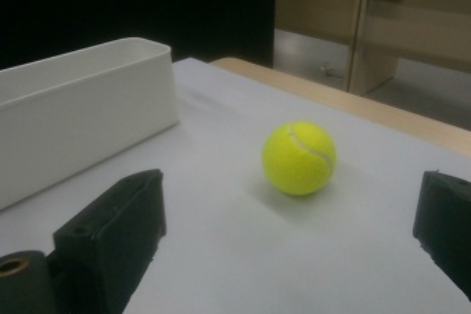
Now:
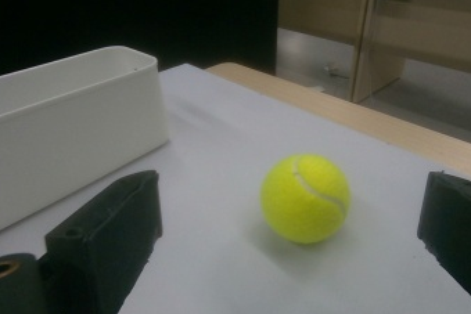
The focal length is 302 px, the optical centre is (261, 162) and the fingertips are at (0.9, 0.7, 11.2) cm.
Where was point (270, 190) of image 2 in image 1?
[270, 148]
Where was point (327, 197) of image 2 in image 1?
[316, 152]
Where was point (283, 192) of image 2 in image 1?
[280, 149]
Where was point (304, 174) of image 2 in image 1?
[298, 134]
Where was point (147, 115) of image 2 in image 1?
[161, 96]
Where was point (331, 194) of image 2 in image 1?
[320, 150]
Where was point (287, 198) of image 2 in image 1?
[283, 153]
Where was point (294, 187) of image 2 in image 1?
[289, 144]
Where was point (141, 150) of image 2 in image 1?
[153, 129]
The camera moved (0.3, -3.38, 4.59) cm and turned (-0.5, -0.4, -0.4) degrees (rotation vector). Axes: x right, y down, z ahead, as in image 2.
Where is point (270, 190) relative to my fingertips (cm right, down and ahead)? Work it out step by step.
Match in image 1: (270, 148)
Lens distortion: small
With the camera's turn undone = (270, 148) rotated by (0.5, 0.4, 0.4) degrees = (272, 145)
Shift in y = 145 - 190 = -45 px
Pixels from centre = 145 - 162 = -17 px
Depth = (focal length * move down - pixels from centre * move ahead) / shift = (302 * (-3.38) - (-17) * 4.59) / (-45) = (-1020.76 - (-78.03)) / (-45) = -942.73 / (-45) = 20.9 cm
Right of the camera = (x - centre x) * depth / focal length = (270 - 261) * 20.9 / 302 = 0.6 cm
Down from the camera = (y - centre y) * depth / focal length = (190 - 162) * 20.9 / 302 = 1.9 cm
Offset = (right, down, depth) - fingertips = (0.6, 1.9, 20.9) - (0.9, 0.7, 11.2) = (-0.3, 1.2, 9.7) cm
If I closed now, would that point be between the fingertips? no
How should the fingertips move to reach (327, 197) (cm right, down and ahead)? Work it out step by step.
Match in image 1: (316, 152)
Lens distortion: small
With the camera's turn undone = (316, 152) rotated by (0.5, 0.4, 0.4) degrees = (318, 150)
Shift in y = 150 - 197 = -47 px
Pixels from centre = 150 - 162 = -12 px
Depth = (focal length * move down - pixels from centre * move ahead) / shift = (302 * (-3.38) - (-12) * 4.59) / (-47) = (-1020.76 - (-55.08)) / (-47) = -965.68 / (-47) = 20.5 cm
Right of the camera = (x - centre x) * depth / focal length = (327 - 261) * 20.5 / 302 = 4.5 cm
Down from the camera = (y - centre y) * depth / focal length = (197 - 162) * 20.5 / 302 = 2.4 cm
Offset = (right, down, depth) - fingertips = (4.5, 2.4, 20.5) - (0.9, 0.7, 11.2) = (3.6, 1.7, 9.3) cm
If I closed now, would that point be between the fingertips? no
